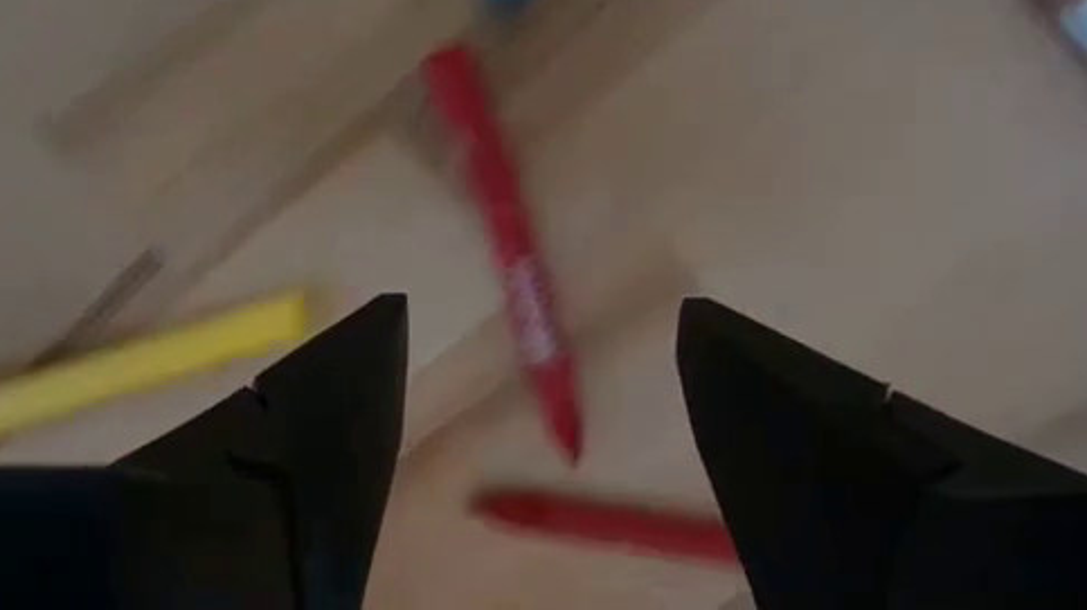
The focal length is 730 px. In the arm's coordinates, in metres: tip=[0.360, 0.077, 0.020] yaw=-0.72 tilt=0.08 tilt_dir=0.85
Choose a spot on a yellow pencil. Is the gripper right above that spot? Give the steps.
Yellow pencil: pixel (46, 388)
Where the gripper would land: (543, 274)
Error right in the image ≈ -0.096 m
Error up in the image ≈ -0.023 m
Image right, in the arm's axes = (cos(yaw), sin(yaw)) = (cos(-0.72), sin(-0.72)) = (0.752, -0.659)
Image up, in the arm's axes = (-sin(yaw), cos(yaw)) = (0.659, 0.752)
Move = error right × image right + error up × image up = -0.096 × (0.752, -0.659) + (-0.023) × (0.659, 0.752) = (-0.087, 0.046) m
Goal = tip + move = (0.360, 0.077) + (-0.087, 0.046) = (0.273, 0.123) m
Distance to move = √((-0.087)² + 0.046²) = 0.098 m
Lined up (within 0.02 m)? 0.098 ≥ 0.02, so no
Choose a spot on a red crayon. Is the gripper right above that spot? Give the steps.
Red crayon: pixel (505, 239)
Where the gripper would land: (543, 274)
Error right in the image ≈ -0.007 m
Error up in the image ≈ 0.007 m
Image right, in the arm's axes = (cos(yaw), sin(yaw)) = (cos(-0.72), sin(-0.72)) = (0.752, -0.659)
Image up, in the arm's axes = (-sin(yaw), cos(yaw)) = (0.659, 0.752)
Move = error right × image right + error up × image up = -0.007 × (0.752, -0.659) + 0.007 × (0.659, 0.752) = (-0.001, 0.010) m
Goal = tip + move = (0.360, 0.077) + (-0.001, 0.010) = (0.359, 0.087) m
Distance to move = √((-0.001)² + 0.010²) = 0.010 m
Lined up (within 0.02 m)? 0.010 < 0.02, so yes
